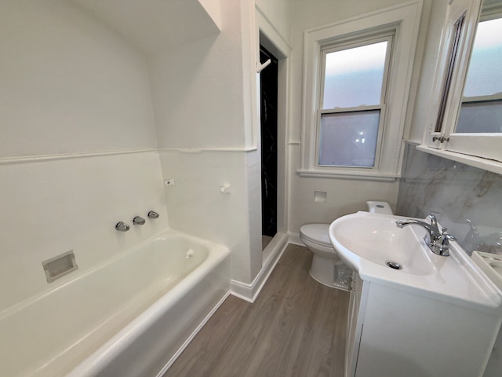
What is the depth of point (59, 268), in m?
1.192
